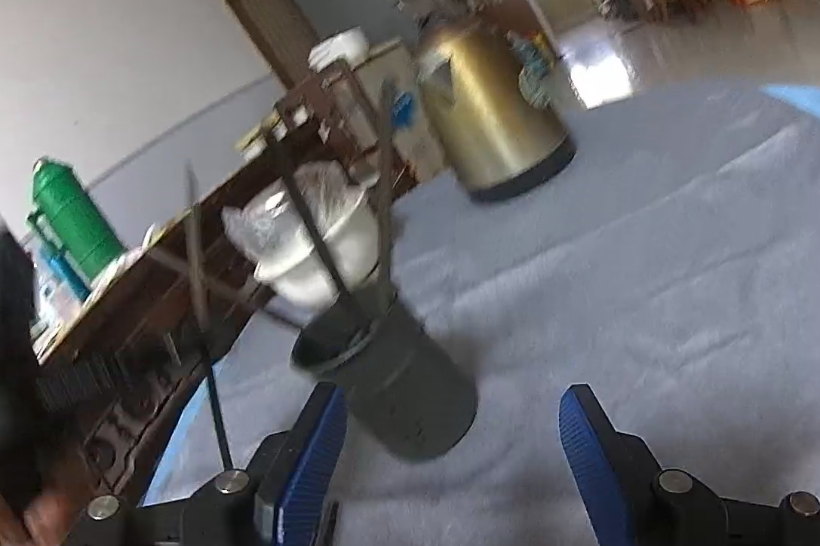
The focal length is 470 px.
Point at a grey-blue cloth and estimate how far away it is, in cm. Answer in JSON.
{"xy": [761, 302], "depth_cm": 23.4}
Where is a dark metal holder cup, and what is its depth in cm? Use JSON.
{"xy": [409, 394], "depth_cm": 26.6}
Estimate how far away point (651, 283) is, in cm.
30.6
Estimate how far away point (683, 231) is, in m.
0.328
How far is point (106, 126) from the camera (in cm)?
144.7
